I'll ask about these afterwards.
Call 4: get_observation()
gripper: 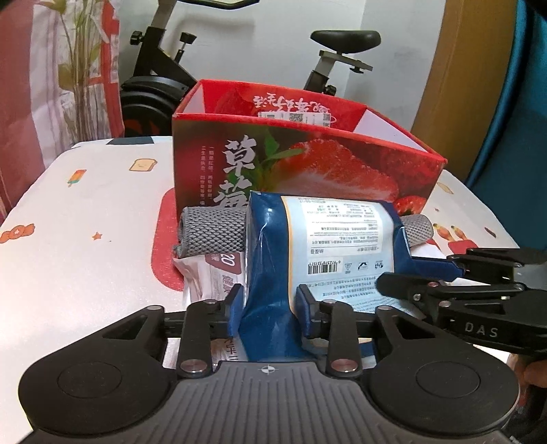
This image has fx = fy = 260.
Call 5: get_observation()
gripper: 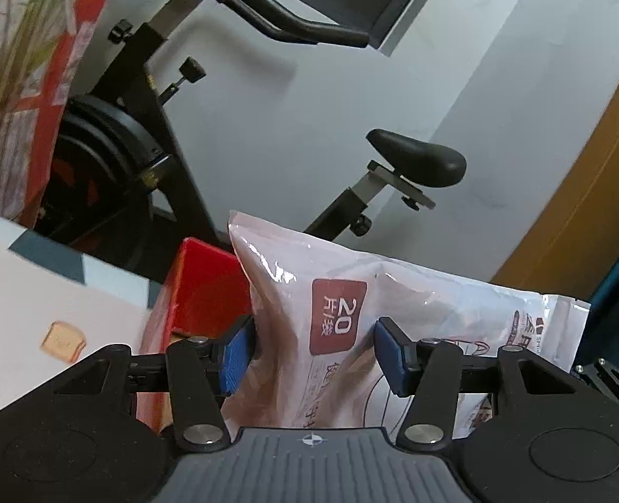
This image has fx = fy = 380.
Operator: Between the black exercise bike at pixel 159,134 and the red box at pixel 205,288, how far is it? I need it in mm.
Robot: 486 mm.
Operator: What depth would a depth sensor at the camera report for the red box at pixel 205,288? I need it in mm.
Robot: 373 mm.
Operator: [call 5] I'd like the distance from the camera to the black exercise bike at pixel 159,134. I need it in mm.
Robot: 710 mm.
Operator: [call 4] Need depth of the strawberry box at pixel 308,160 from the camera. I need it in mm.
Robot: 232 mm.
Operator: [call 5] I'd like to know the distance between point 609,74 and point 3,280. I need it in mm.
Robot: 1113 mm.
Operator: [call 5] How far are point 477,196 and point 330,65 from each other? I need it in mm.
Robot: 537 mm.
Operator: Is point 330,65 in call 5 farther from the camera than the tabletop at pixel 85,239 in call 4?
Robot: Yes.
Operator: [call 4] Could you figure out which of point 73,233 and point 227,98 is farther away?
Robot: Point 227,98.
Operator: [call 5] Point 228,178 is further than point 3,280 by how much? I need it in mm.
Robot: 773 mm.
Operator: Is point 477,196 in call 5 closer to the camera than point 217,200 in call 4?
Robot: No.
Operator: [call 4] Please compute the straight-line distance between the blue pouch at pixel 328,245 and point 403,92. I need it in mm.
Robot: 805 mm.
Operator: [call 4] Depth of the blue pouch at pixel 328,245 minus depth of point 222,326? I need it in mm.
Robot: 76 mm.
